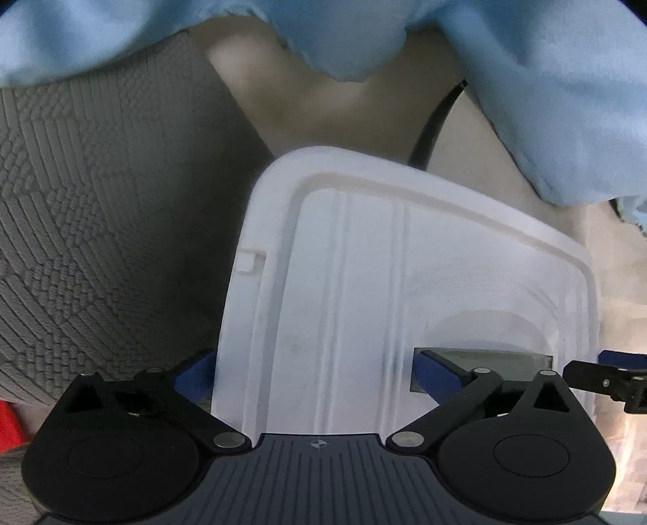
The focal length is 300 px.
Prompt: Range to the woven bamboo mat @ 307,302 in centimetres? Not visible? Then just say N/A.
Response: N/A

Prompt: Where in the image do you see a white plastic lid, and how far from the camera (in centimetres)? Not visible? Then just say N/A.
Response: 364,291, 14.7 cm

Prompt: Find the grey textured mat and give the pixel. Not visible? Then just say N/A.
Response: 101,242

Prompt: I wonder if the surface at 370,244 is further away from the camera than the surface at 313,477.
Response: yes

